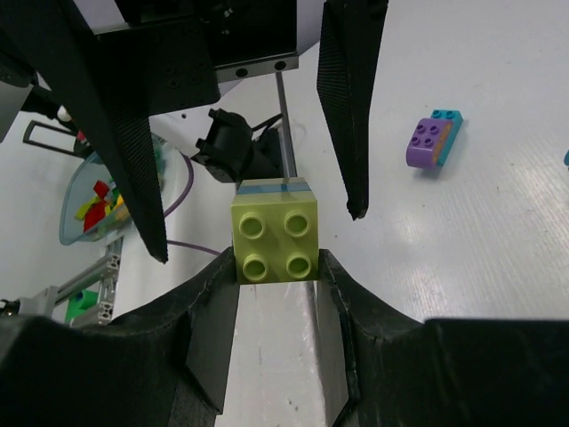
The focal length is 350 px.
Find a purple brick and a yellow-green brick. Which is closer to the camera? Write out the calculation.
Purple brick: pixel (428, 141), depth: about 38.7 cm
Yellow-green brick: pixel (273, 211), depth: about 12.7 cm
Compare the depths: 12.7 < 38.7
Closer: yellow-green brick
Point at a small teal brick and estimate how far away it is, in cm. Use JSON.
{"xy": [451, 115], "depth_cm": 39.8}
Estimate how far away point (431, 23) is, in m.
0.50
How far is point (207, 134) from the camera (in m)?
0.47
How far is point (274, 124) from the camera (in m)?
0.64
